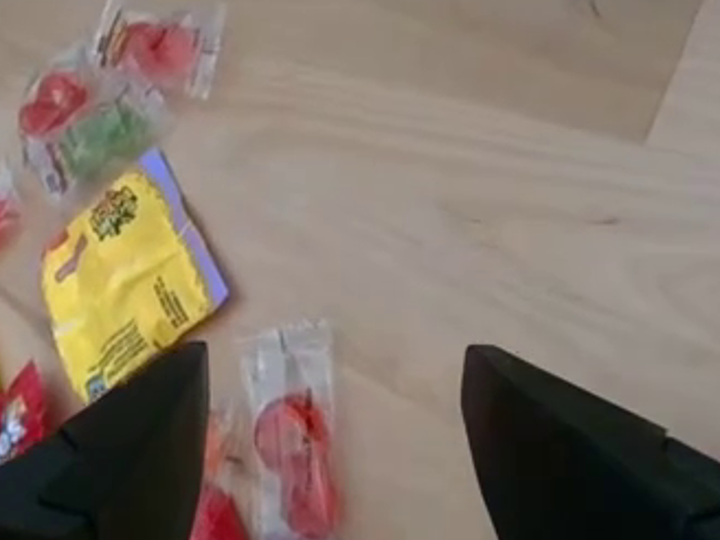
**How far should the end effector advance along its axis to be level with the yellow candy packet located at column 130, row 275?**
0.161 metres

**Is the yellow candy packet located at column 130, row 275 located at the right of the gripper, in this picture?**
no

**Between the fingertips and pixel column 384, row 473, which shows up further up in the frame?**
the fingertips

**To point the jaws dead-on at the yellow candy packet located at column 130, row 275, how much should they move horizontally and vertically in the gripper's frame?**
0.066 metres to the left; 0.054 metres down

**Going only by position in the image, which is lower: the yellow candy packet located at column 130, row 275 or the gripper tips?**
the gripper tips

